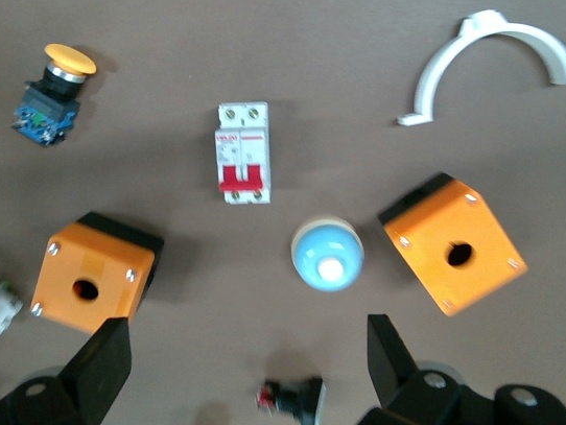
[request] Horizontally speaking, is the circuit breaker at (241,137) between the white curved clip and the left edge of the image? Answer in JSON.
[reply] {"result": "yes"}
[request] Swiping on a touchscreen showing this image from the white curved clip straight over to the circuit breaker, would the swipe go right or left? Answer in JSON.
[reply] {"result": "left"}
